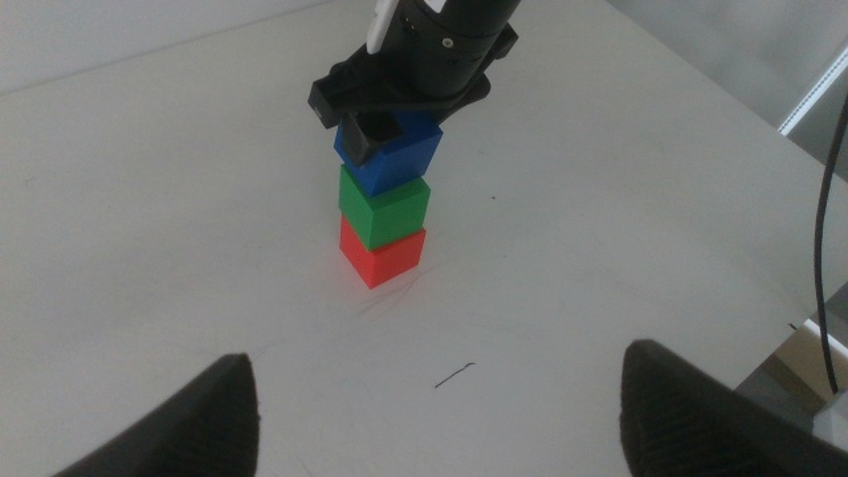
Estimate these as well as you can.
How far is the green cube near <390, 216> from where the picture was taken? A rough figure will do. 18 inches.
